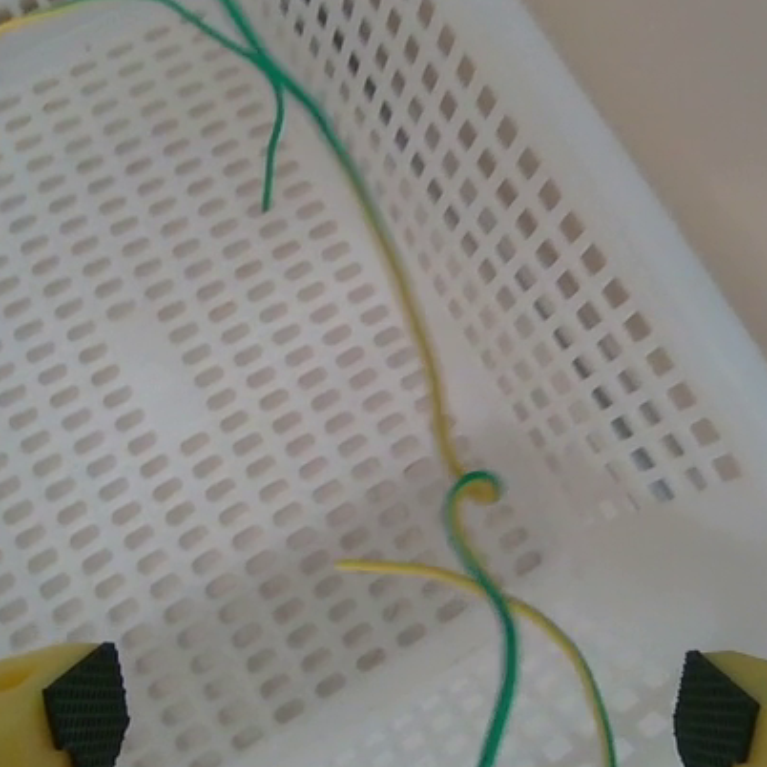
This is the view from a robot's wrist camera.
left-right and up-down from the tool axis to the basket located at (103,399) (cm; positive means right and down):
[-10.5, 4.2]
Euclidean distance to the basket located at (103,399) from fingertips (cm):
20.3
